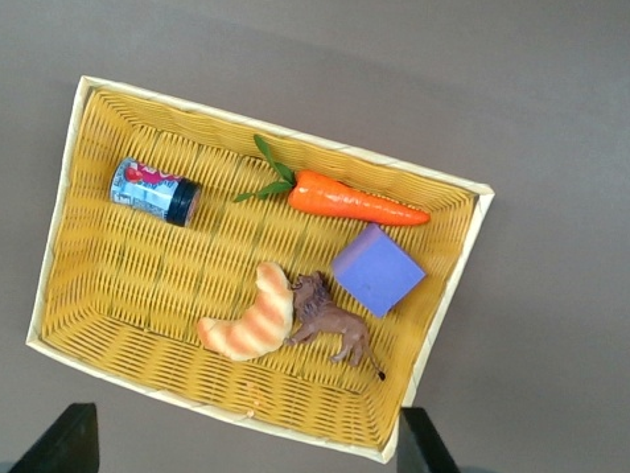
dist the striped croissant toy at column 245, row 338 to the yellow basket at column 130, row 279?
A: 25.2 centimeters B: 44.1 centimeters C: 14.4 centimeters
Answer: C
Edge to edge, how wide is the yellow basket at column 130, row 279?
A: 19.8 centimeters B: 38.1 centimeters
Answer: B
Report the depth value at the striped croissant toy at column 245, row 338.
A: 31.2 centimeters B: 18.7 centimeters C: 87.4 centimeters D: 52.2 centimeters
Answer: D
